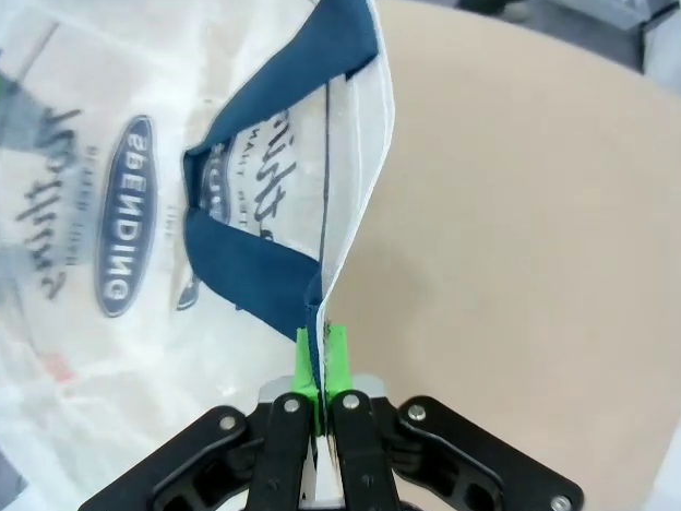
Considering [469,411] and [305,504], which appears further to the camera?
[469,411]

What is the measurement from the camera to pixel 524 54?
0.390m

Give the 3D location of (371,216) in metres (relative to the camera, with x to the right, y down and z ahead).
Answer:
(0.032, -0.040, 0.401)

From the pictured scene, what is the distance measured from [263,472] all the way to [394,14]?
0.465 metres

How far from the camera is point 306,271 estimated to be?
159 millimetres

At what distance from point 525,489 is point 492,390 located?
1.205 feet

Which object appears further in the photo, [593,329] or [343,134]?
[593,329]

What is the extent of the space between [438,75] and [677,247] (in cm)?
38.1

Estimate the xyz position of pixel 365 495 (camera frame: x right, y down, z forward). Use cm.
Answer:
(0.5, 4.8, 7.0)

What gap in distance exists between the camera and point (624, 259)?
387 mm

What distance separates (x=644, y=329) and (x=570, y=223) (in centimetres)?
17.9

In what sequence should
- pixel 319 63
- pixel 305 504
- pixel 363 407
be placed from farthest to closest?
pixel 319 63 → pixel 363 407 → pixel 305 504

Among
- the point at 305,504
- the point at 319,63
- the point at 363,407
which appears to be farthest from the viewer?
the point at 319,63

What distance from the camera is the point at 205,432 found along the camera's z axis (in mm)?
90

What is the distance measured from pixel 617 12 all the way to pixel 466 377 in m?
1.737

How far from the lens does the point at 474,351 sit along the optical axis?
0.397 m

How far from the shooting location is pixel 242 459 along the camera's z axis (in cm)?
9.3

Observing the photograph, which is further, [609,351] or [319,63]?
[609,351]

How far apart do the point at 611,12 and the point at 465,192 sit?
161.3 cm

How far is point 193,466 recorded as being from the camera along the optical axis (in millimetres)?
81

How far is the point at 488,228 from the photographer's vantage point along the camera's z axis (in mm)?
395

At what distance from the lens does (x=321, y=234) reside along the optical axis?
0.161 metres

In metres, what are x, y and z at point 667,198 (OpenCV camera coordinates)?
(0.422, -0.077, 0.382)
